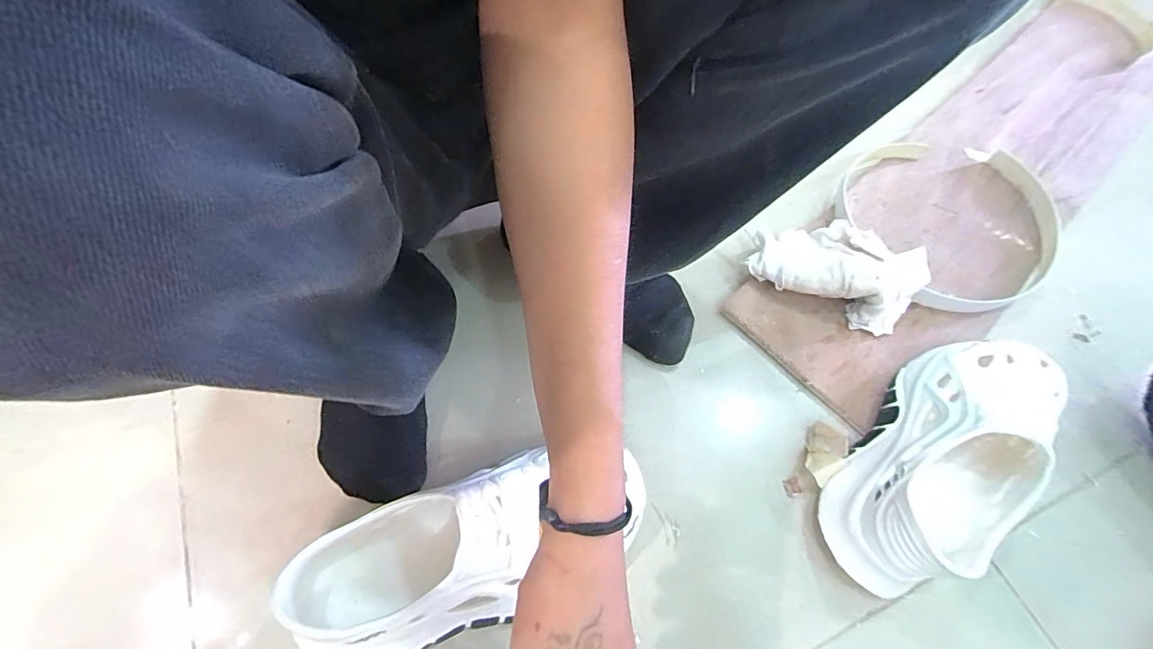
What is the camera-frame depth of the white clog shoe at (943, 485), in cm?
40.6
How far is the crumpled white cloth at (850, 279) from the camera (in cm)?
51.2
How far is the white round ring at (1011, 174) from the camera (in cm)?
56.9
